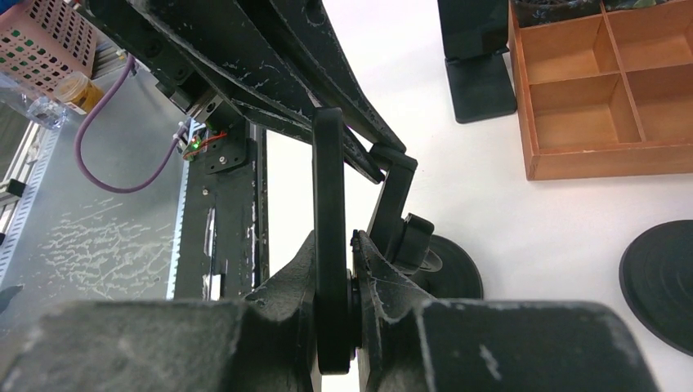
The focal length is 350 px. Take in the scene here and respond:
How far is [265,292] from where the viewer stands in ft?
0.270

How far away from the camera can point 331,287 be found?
0.084m

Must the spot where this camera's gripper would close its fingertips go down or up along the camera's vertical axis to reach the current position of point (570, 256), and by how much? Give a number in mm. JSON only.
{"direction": "down", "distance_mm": 38}

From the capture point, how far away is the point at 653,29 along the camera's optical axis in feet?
1.249

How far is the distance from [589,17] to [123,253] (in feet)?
2.166

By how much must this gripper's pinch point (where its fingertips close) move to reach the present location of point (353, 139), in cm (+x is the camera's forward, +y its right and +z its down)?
(0.3, 0.5, -4.2)

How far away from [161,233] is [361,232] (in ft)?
1.496

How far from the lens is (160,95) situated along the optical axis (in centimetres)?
67.4

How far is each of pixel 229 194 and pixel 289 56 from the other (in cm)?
39.1

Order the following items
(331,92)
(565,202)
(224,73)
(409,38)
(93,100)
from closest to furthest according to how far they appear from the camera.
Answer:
(224,73) < (331,92) < (565,202) < (409,38) < (93,100)

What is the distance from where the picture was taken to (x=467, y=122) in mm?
425

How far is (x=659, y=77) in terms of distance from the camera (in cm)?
33.6

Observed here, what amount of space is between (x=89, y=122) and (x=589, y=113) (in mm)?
563

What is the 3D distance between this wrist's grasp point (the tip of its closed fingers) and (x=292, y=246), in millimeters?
285

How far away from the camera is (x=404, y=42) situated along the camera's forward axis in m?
0.526

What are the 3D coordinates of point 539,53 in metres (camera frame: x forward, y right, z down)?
(0.421, 0.234, -0.173)

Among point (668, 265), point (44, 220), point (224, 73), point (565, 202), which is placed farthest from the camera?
point (44, 220)

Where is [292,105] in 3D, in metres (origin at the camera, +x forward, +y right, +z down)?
(0.133, -0.020, -0.034)

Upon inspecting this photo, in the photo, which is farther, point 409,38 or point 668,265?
point 409,38

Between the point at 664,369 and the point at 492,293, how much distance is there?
129 mm

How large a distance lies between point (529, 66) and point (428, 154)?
166mm

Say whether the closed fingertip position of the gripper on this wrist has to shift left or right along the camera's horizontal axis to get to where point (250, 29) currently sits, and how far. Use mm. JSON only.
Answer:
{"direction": "left", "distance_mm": 28}

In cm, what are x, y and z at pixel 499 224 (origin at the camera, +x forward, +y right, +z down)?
(35.7, 15.7, 2.7)

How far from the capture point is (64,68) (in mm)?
744

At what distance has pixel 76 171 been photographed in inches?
25.46

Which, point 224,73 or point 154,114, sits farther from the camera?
point 154,114
